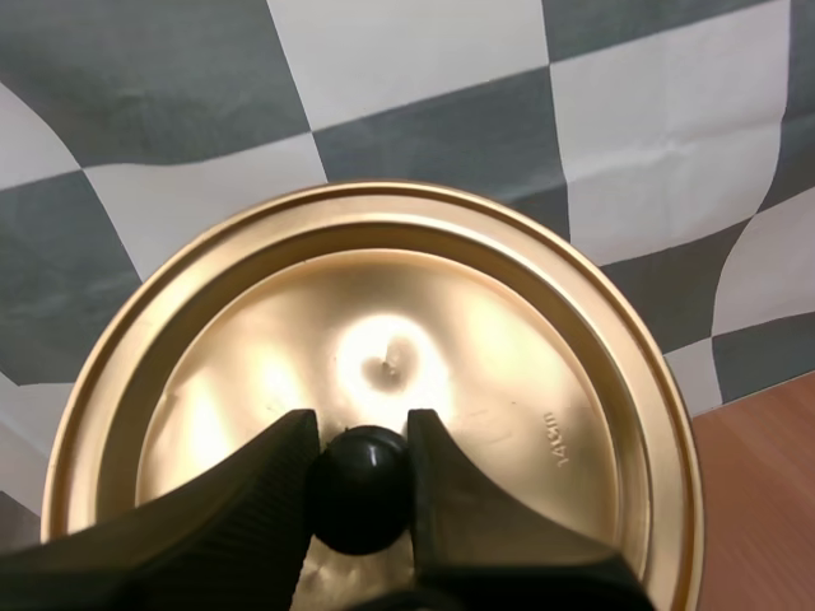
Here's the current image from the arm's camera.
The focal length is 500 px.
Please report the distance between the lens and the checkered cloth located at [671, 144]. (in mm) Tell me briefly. About 347 millimetres from the camera.
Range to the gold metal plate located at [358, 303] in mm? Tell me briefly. I'd say 146 millimetres.
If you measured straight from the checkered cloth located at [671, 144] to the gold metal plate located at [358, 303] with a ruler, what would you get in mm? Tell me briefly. About 303 millimetres apart.
